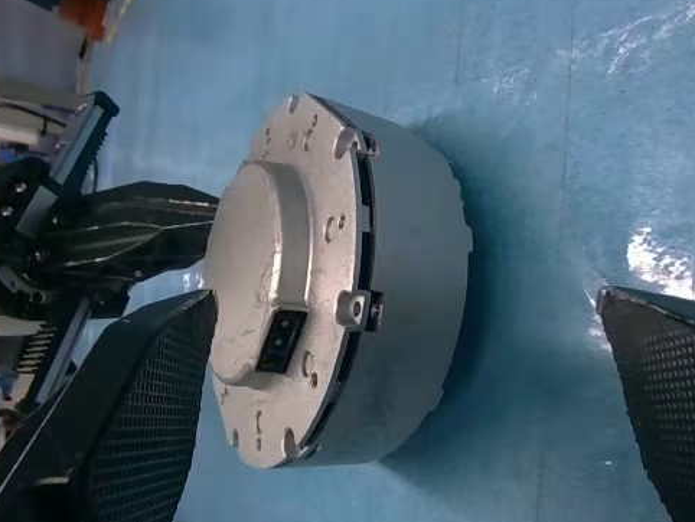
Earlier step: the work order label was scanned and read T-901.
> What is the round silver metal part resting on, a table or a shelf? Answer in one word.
Table
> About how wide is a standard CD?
About 12 centimetres
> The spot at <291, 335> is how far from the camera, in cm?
Approximately 12.1 centimetres
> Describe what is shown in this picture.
A silver metal part with a raised round cap and a small black connector sits on a blue surface between two black gripper fingers, with dark robotic equipment at the left.
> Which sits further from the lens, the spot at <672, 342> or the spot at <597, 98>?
The spot at <597, 98>
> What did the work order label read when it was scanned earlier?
The work order label read T-901.
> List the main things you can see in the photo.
A round silver metal part, two black textured gripper fingers, a blue surface and some black machinery on the left.
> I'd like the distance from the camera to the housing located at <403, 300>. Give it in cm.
Approximately 11.6 centimetres
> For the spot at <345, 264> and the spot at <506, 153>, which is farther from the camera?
The spot at <506, 153>
